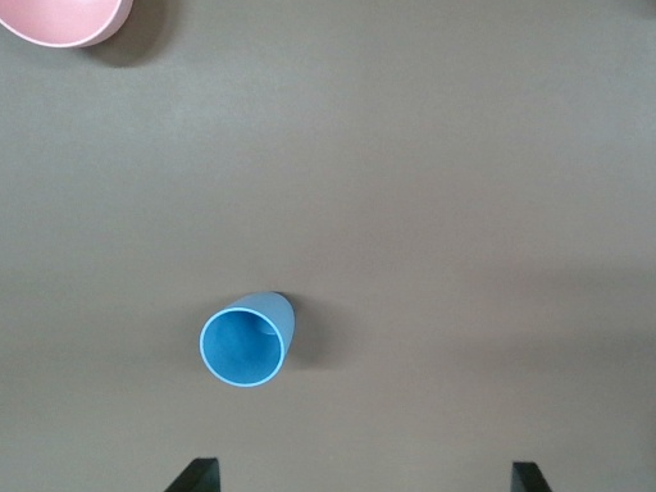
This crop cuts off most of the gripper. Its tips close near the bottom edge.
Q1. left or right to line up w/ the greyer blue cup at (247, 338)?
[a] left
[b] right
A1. a

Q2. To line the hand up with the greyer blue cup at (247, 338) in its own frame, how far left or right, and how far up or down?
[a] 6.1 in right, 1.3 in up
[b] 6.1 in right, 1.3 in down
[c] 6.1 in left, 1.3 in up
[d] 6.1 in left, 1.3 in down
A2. d

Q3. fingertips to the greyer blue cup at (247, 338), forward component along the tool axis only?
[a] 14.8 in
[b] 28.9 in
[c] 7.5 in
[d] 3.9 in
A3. a

